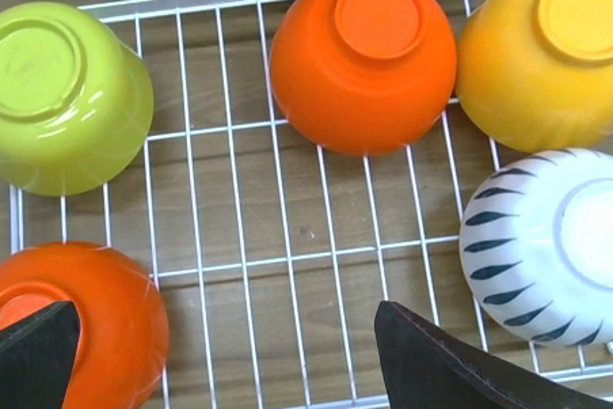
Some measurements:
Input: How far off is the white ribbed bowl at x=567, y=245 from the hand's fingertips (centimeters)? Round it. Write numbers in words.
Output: twenty centimetres
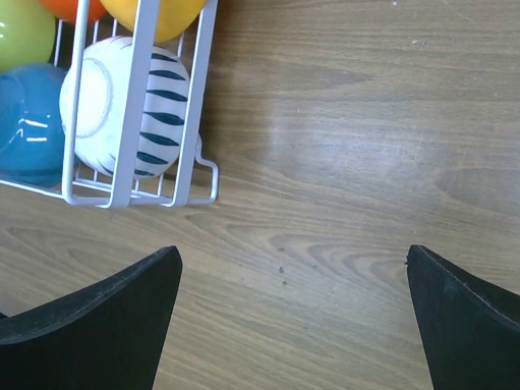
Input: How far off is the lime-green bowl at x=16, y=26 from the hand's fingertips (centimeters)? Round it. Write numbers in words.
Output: thirty-eight centimetres
